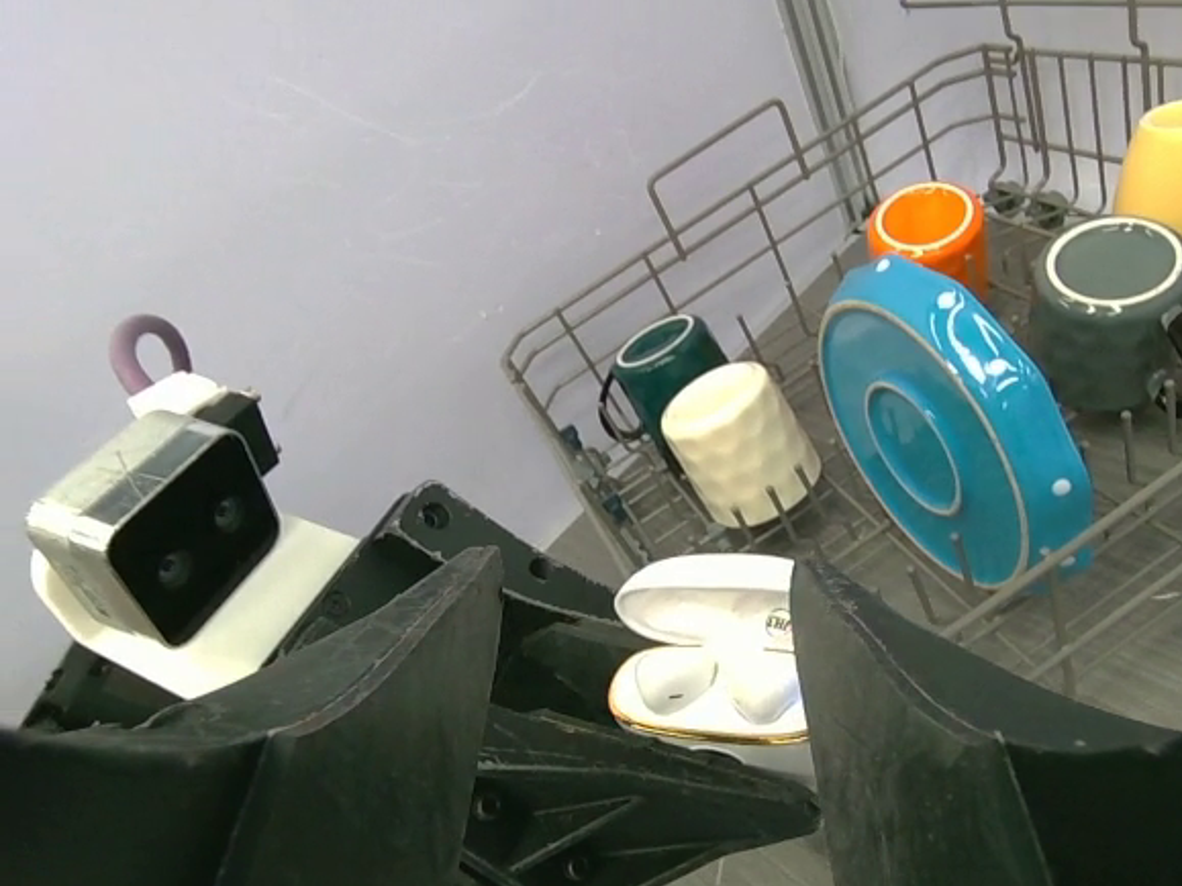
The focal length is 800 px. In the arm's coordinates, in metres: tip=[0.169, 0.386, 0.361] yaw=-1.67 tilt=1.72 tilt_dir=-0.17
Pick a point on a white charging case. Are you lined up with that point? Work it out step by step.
White charging case: at (719, 693)
Where the gripper would land if it went straight down: (713, 681)
Offset right in the image: about 0.000 m
Offset up in the image: about -0.002 m
Image right, in the arm's axes = (cos(yaw), sin(yaw)) = (cos(-1.67), sin(-1.67)) = (-0.099, -0.995)
Image up, in the arm's axes = (-sin(yaw), cos(yaw)) = (0.995, -0.099)
Move = offset right * image right + offset up * image up = 0.000 * (-0.099, -0.995) + (-0.002) * (0.995, -0.099) = (-0.002, 0.000) m
New position = tip + move = (0.169, 0.386) + (-0.002, 0.000) = (0.167, 0.386) m
Distance to move = sqrt((-0.002)^2 + 0.000^2) = 0.002 m
Lined up (within 0.02 m)? 0.002 < 0.02, so yes
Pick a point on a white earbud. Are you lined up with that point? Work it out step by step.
White earbud: at (674, 678)
Where the gripper would land if it went straight down: (713, 681)
Offset right in the image: about -0.009 m
Offset up in the image: about 0.003 m
Image right, in the arm's axes = (cos(yaw), sin(yaw)) = (cos(-1.67), sin(-1.67)) = (-0.099, -0.995)
Image up, in the arm's axes = (-sin(yaw), cos(yaw)) = (0.995, -0.099)
Move = offset right * image right + offset up * image up = -0.009 * (-0.099, -0.995) + 0.003 * (0.995, -0.099) = (0.004, 0.009) m
New position = tip + move = (0.169, 0.386) + (0.004, 0.009) = (0.173, 0.395) m
Distance to move = sqrt(0.004^2 + 0.009^2) = 0.010 m
Lined up (within 0.02 m)? 0.010 < 0.02, so yes
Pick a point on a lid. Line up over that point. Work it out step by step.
Lid: at (686, 597)
Where the gripper would land if it went straight down: (713, 681)
Offset right in the image: about -0.003 m
Offset up in the image: about 0.018 m
Image right, in the arm's axes = (cos(yaw), sin(yaw)) = (cos(-1.67), sin(-1.67)) = (-0.099, -0.995)
Image up, in the arm's axes = (-sin(yaw), cos(yaw)) = (0.995, -0.099)
Move = offset right * image right + offset up * image up = -0.003 * (-0.099, -0.995) + 0.018 * (0.995, -0.099) = (0.018, 0.001) m
New position = tip + move = (0.169, 0.386) + (0.018, 0.001) = (0.187, 0.387) m
Distance to move = sqrt(0.018^2 + 0.001^2) = 0.018 m
Lined up to begin with (within 0.02 m)? 0.018 < 0.02, so yes
